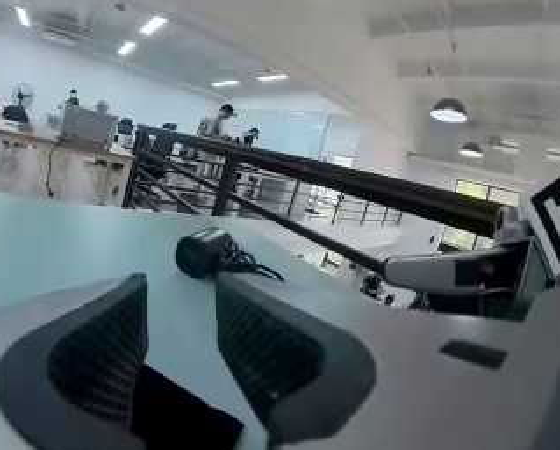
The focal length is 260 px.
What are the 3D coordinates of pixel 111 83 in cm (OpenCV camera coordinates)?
(-335.6, -285.5, 410.9)

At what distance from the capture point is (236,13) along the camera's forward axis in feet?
7.307

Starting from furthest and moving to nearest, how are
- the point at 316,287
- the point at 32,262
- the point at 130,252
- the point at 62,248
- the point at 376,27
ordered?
the point at 376,27 > the point at 316,287 > the point at 130,252 > the point at 62,248 > the point at 32,262

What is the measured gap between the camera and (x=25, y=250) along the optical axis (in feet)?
0.928

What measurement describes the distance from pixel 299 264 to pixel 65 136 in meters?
1.693

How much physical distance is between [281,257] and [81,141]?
1624mm

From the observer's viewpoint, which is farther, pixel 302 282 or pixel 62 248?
pixel 302 282

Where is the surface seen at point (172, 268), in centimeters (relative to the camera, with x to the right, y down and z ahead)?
(-18.3, 8.3, 45.3)

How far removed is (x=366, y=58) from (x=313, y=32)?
59.51 inches

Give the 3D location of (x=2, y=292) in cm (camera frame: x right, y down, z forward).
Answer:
(-30.0, 10.6, 20.2)

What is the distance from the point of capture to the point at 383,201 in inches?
29.57

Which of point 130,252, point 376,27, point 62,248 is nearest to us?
point 62,248

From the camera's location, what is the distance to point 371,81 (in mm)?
4486

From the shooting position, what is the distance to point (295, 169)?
0.929 meters

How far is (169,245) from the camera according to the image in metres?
0.535

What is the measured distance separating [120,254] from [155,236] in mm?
137

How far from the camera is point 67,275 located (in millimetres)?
296

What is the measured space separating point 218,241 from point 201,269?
0.060 m

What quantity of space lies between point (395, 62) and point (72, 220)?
6.145 m

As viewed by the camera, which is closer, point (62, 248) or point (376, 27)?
point (62, 248)

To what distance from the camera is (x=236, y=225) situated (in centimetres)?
84.7

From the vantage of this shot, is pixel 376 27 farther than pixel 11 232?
Yes

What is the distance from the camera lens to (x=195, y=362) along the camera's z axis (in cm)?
28.1
